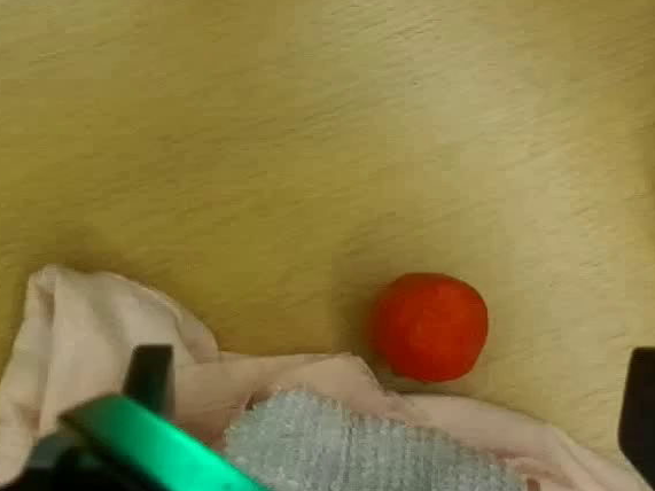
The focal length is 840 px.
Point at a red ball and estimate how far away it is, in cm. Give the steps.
Position in the image: (429, 325)
Endpoints: (425, 272), (425, 384)
Apparent size = 384 - 272 = 112 px
Real size ≈ 4.6 cm
Depth = focal length * real size / apparent size = 840 * 4.6 / 112 = 34.5 cm
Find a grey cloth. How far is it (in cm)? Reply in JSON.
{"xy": [377, 476], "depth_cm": 26.4}
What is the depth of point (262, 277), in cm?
36.6
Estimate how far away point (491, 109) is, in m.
0.369
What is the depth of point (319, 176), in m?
0.366
